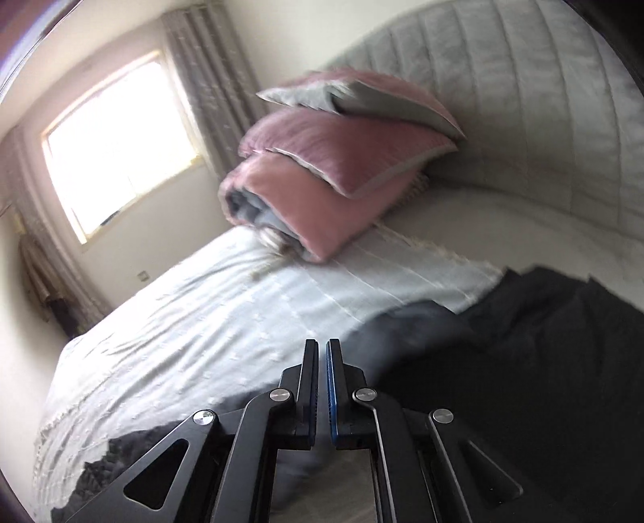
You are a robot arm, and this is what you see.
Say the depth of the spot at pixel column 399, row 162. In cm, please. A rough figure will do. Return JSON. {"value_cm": 56}
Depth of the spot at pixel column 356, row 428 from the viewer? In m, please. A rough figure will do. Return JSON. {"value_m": 0.06}
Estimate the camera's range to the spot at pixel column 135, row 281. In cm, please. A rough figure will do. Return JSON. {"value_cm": 179}
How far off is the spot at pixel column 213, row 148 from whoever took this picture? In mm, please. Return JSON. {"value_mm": 1732}
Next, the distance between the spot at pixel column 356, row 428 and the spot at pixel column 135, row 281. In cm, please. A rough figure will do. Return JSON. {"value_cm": 243}
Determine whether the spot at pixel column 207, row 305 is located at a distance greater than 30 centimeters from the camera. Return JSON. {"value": true}
